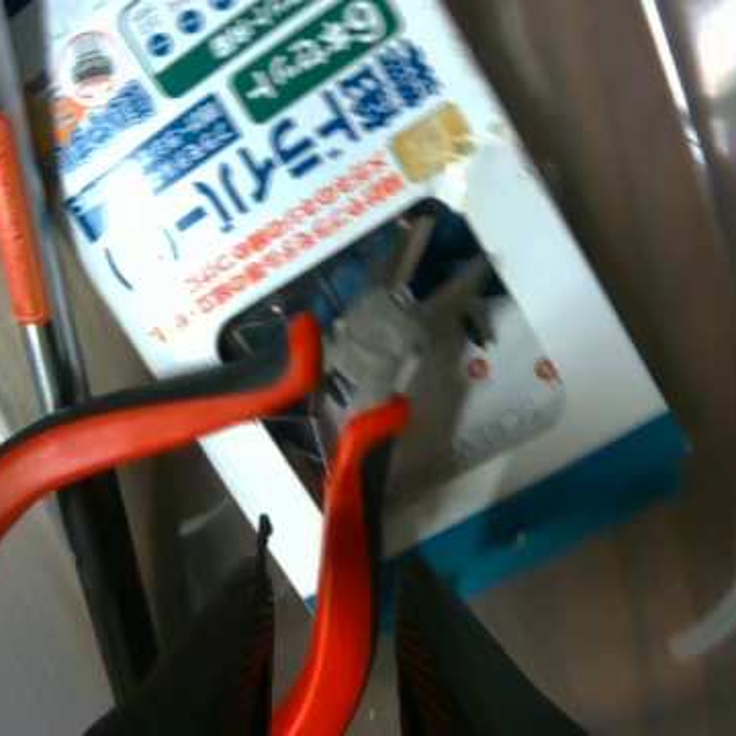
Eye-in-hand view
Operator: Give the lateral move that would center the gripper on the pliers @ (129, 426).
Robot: Left by 0.033m.
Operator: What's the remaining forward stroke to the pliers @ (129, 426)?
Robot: ~0.023m.
